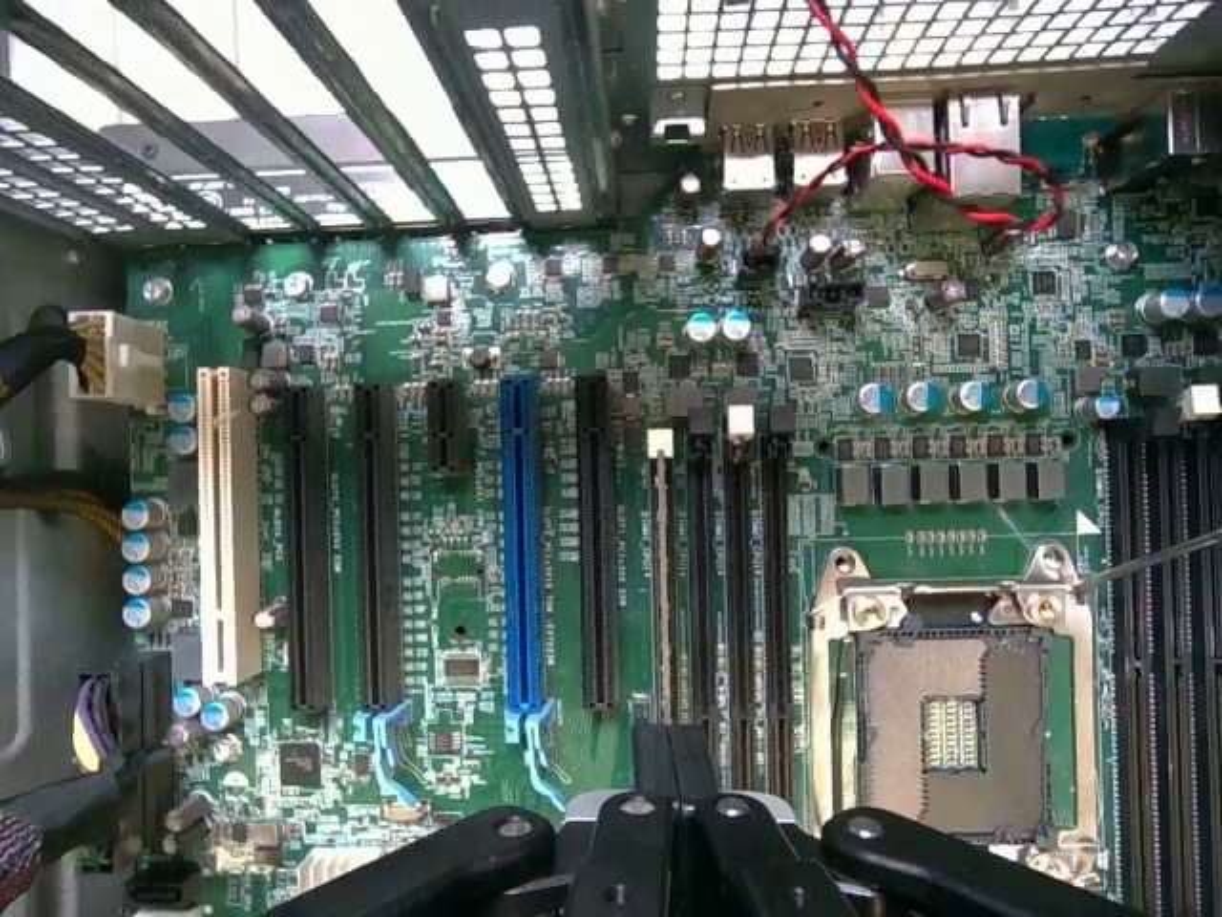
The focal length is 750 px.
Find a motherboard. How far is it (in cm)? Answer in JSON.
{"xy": [489, 501], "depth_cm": 21.3}
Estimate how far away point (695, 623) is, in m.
0.21
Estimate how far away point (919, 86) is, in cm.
17.5
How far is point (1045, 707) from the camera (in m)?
0.20
